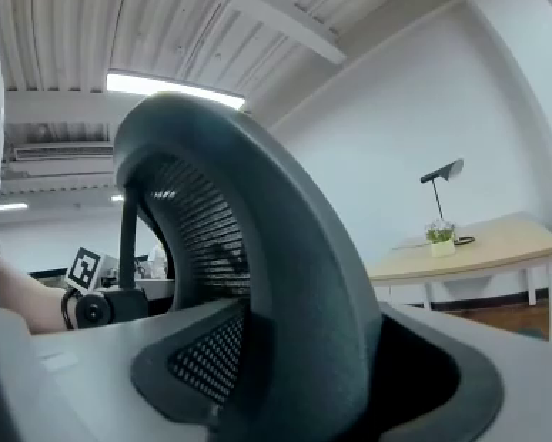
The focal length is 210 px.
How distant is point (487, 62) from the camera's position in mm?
867

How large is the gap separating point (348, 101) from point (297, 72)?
31.60 inches

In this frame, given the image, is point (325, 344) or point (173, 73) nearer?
point (325, 344)

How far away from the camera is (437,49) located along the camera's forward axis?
112.6 centimetres

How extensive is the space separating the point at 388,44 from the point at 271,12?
3.650ft

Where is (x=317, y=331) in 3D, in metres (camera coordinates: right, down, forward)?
(0.013, 0.038, 0.070)

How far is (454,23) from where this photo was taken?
0.94 metres

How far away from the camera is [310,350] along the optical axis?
72 millimetres

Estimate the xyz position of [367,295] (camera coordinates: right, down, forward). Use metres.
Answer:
(0.031, 0.027, 0.069)

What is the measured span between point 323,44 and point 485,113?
1478mm

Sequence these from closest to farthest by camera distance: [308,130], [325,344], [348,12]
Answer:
1. [325,344]
2. [348,12]
3. [308,130]

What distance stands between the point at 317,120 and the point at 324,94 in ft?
0.98

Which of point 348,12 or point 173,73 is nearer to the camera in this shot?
point 348,12

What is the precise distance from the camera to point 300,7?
1341mm

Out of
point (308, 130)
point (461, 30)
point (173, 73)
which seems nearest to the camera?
point (461, 30)

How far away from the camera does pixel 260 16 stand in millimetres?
1184

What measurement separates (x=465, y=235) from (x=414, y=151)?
0.84 metres

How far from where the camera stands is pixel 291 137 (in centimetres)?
258.8

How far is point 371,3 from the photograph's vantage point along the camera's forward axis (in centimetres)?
126.5

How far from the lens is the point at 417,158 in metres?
1.50

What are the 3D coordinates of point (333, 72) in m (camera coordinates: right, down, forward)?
(0.543, -1.529, 1.851)

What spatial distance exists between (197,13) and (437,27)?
2.00 m

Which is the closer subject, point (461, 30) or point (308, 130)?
point (461, 30)
